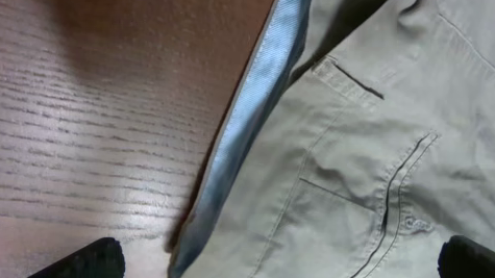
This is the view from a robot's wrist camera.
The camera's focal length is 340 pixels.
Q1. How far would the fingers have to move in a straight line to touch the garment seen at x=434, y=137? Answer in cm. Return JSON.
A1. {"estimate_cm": 18.0}

